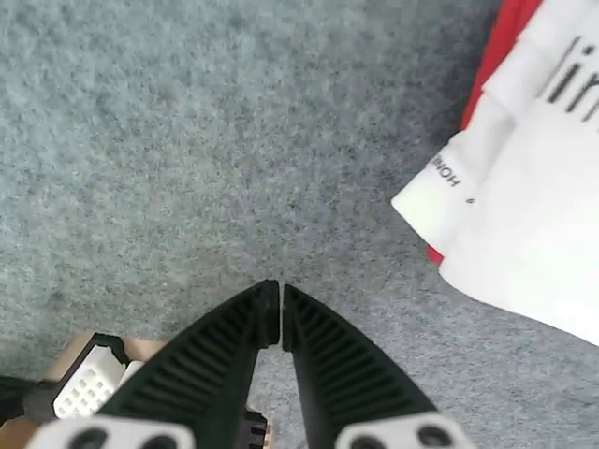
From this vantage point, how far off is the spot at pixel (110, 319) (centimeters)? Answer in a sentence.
The depth of the spot at pixel (110, 319) is 24.9 cm.
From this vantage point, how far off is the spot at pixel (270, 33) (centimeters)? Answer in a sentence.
The depth of the spot at pixel (270, 33) is 17.2 cm.
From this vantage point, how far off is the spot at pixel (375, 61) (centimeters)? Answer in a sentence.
The depth of the spot at pixel (375, 61) is 17.5 cm.
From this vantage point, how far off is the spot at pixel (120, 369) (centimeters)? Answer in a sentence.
The depth of the spot at pixel (120, 369) is 26.3 cm.
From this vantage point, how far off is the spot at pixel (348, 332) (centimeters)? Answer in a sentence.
The depth of the spot at pixel (348, 332) is 10.9 cm.
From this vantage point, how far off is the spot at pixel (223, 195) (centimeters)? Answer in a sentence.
The depth of the spot at pixel (223, 195) is 20.8 cm.
